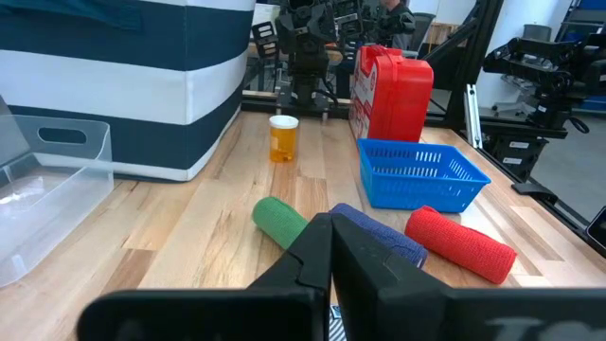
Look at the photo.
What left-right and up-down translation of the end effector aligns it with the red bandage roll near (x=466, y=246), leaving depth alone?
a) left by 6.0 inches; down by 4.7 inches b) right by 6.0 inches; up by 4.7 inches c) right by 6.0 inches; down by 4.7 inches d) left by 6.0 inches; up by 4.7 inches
c)
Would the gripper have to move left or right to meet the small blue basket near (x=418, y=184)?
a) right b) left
a)
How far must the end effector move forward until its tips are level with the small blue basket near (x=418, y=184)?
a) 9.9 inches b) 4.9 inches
a)
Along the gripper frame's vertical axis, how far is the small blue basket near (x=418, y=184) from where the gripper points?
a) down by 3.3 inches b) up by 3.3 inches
a)
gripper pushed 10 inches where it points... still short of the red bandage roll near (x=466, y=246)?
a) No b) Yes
a)
